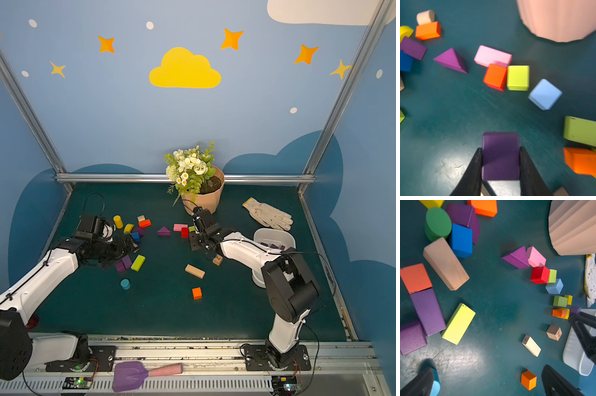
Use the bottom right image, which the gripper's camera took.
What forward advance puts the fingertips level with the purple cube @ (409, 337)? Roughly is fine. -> That'd be 0.04 meters.
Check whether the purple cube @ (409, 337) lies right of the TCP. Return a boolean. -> False
